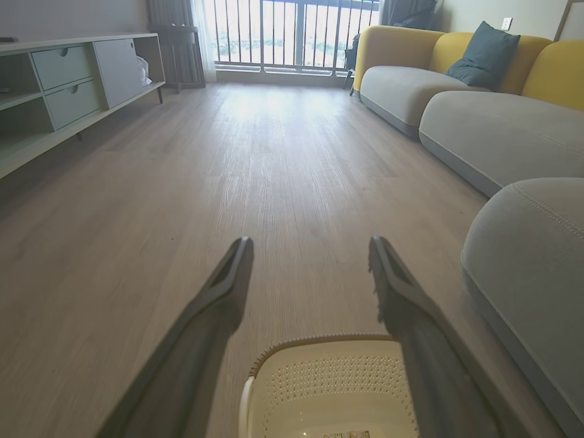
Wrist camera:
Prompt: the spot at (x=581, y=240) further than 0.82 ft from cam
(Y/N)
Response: Y

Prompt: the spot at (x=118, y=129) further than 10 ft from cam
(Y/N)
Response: N

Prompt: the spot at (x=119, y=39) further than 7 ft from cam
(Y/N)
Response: N

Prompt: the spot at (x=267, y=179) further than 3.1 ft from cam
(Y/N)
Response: Y

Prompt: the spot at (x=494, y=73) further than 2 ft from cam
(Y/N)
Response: Y

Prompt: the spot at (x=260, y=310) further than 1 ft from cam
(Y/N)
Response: Y

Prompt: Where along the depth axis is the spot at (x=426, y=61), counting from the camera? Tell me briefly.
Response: I'd estimate 7.4 ft.

